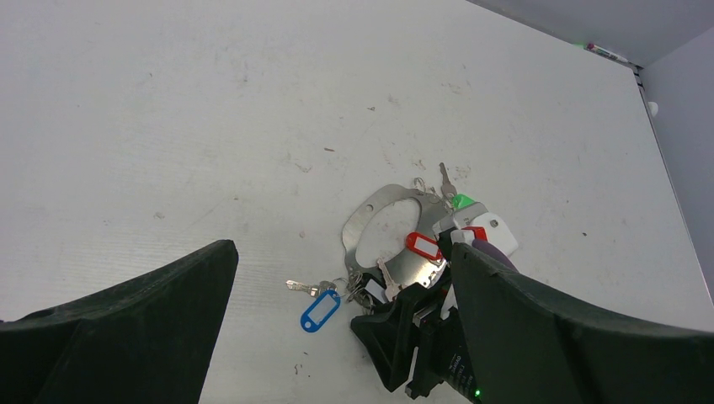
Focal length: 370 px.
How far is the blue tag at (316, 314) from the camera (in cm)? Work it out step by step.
Physical size ≈ 4.8 cm
Edges: (303, 329), (336, 293)
Size in pixels = √((336 - 303)² + (329 - 293)²) = 49 px
Distance from the camera = focal length × physical size / size in pixels = 370 × 4.8 / 49 = 36.2 cm
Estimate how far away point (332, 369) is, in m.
0.352
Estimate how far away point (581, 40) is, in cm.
79.1
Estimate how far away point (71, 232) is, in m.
0.306
